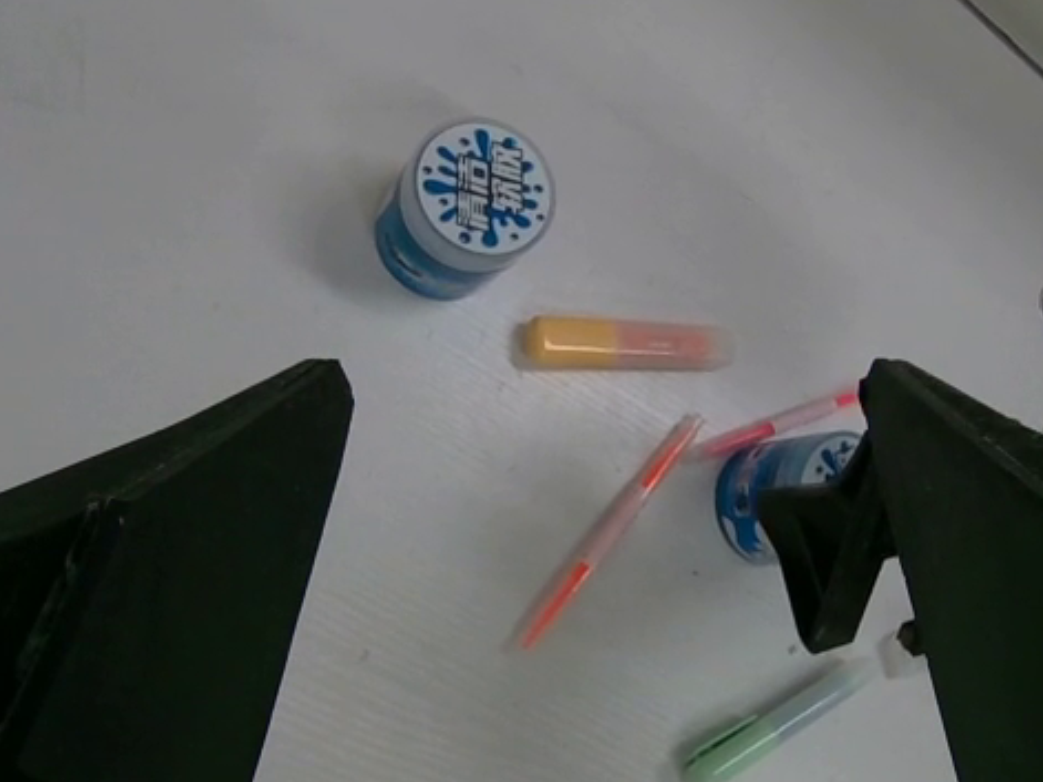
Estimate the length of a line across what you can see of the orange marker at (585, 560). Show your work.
True size: about 14.1 cm
Edges: (521, 645), (694, 418)
Apparent size = sqrt((694 - 521)^2 + (645 - 418)^2) = 285 px
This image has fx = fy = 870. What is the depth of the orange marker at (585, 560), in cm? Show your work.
Distance from the camera = focal length * true size / apparent size = 870 * 14.1 / 285 = 43.0 cm
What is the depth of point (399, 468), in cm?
38.4
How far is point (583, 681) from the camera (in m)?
0.398
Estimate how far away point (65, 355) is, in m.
0.336
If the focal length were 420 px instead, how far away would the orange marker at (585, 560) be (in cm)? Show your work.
Distance from the camera = focal length * true size / apparent size = 420 * 14.1 / 285 = 20.8 cm
